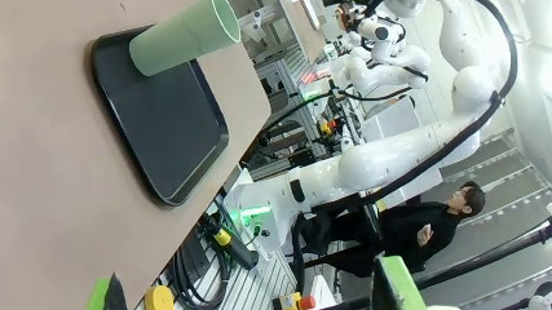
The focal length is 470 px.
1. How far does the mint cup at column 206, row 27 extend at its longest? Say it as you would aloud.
seventeen centimetres
